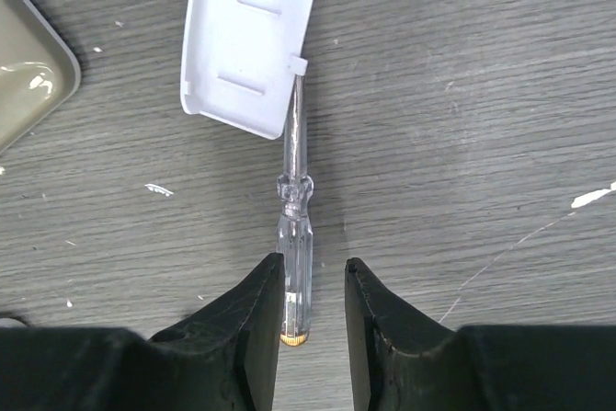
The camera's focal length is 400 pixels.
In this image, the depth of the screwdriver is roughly 14.3 centimetres.
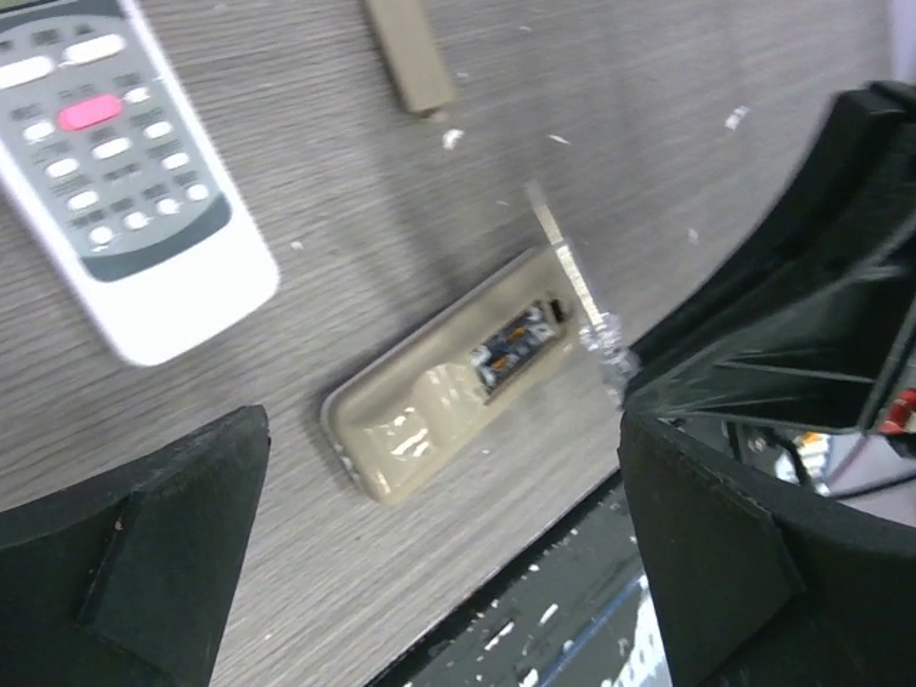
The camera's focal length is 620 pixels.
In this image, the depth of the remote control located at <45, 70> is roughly 15.5 centimetres.
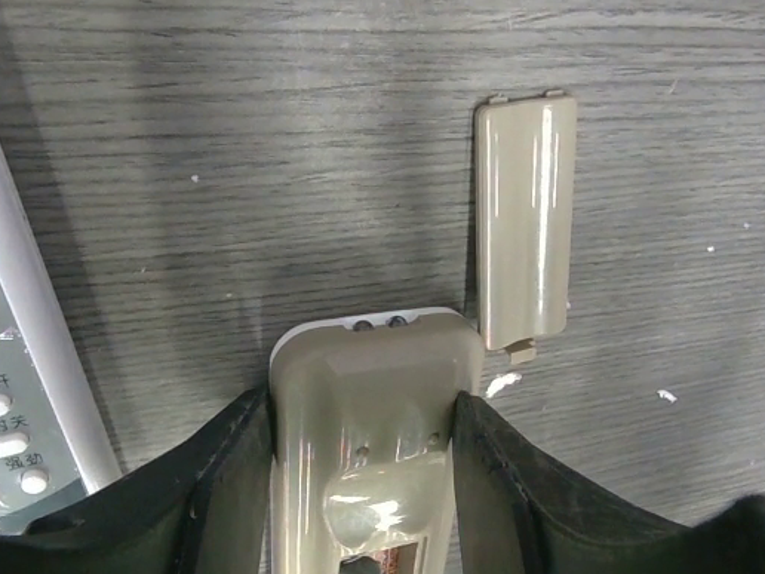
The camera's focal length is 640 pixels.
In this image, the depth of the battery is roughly 16.9 centimetres.
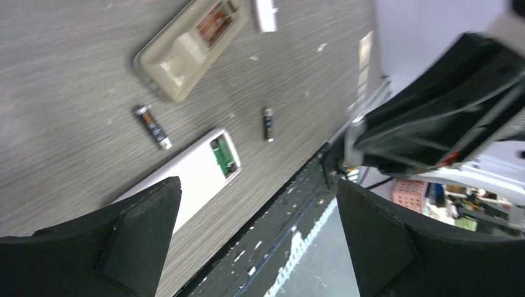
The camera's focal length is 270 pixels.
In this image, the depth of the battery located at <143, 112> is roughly 21.4 centimetres.
